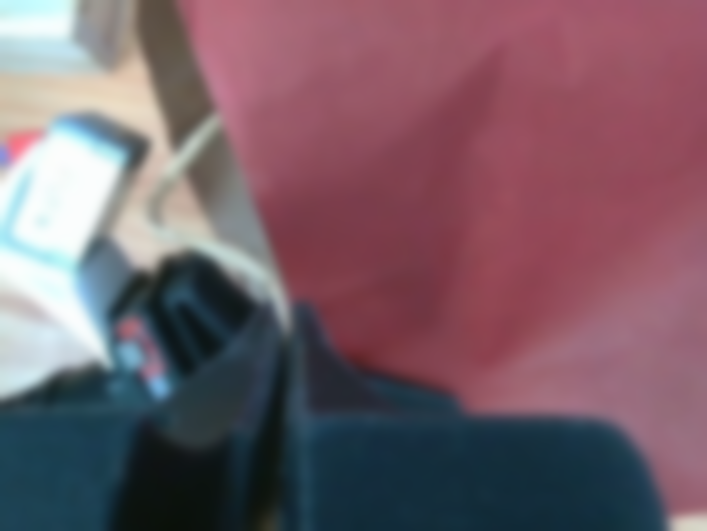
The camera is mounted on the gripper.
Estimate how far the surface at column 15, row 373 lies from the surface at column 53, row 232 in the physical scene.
Just about 259 mm.
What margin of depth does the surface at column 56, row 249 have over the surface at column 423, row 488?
About 142 mm further away.
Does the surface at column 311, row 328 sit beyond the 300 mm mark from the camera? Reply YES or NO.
NO
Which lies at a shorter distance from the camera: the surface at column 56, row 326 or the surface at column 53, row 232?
The surface at column 53, row 232 is nearer the lens.
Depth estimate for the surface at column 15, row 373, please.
Somewhere near 377 mm.
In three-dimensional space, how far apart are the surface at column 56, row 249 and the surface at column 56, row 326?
It's about 237 mm.
